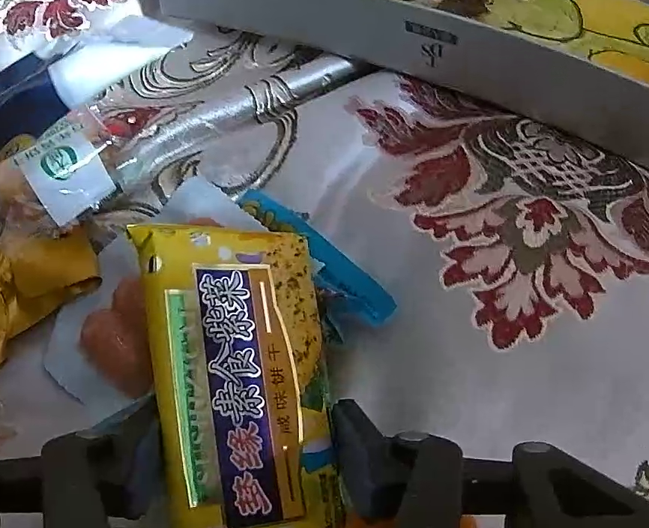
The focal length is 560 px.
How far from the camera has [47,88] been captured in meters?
0.127

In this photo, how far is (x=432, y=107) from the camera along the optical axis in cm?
23.5

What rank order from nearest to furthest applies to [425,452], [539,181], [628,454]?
[425,452]
[628,454]
[539,181]

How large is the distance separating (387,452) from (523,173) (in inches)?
5.17

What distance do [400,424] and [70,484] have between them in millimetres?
112

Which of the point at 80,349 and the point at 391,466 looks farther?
the point at 80,349

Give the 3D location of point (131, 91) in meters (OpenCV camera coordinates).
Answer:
(-0.105, -0.097, 0.288)

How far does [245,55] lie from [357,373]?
0.191 metres

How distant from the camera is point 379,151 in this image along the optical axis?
217 millimetres

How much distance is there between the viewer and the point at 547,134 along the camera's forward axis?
0.215 m

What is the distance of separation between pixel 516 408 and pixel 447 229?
0.065 metres

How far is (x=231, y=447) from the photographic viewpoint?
12.3 centimetres

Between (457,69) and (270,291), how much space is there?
139 mm

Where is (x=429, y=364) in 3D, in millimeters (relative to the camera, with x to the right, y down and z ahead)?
(33, 31, 172)

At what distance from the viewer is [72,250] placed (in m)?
0.174

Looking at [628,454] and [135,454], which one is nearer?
[135,454]

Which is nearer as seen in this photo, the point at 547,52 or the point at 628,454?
the point at 628,454

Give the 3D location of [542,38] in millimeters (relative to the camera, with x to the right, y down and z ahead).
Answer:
(132, -132, 296)

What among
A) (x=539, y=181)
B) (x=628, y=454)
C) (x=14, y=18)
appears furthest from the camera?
(x=14, y=18)

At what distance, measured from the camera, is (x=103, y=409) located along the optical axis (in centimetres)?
16.1

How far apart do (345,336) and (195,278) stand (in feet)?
0.212

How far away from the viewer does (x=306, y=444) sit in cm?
13.1

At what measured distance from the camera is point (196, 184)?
0.603ft
